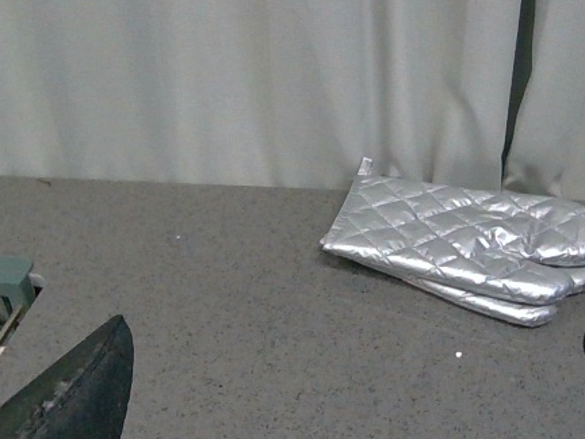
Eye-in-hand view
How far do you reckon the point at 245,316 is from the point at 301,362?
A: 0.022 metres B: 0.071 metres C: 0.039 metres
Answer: B
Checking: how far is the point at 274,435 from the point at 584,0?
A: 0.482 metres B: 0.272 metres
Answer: A
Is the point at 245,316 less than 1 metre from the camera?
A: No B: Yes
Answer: B
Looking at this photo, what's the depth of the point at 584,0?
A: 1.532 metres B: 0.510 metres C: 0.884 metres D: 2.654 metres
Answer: B
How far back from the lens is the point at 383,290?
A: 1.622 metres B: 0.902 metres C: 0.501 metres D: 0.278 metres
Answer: C
